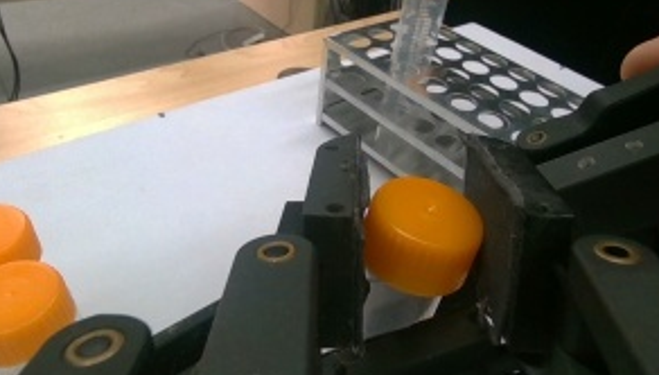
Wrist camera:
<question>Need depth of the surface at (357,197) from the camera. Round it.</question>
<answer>About 3 in from the camera.</answer>
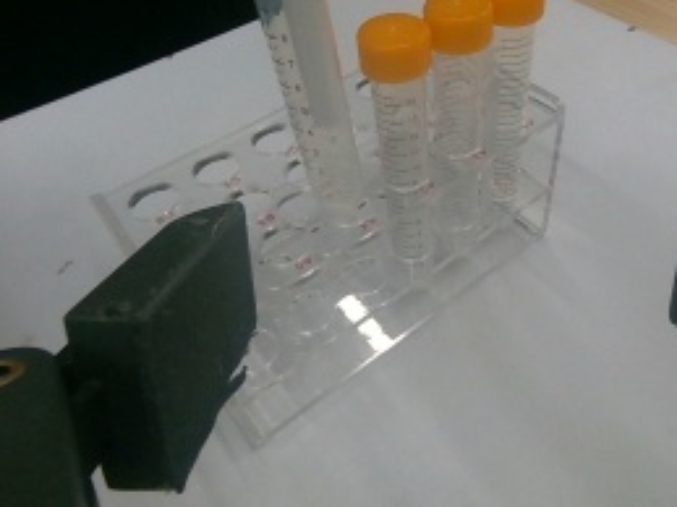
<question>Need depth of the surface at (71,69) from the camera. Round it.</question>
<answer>About 20 in from the camera.</answer>
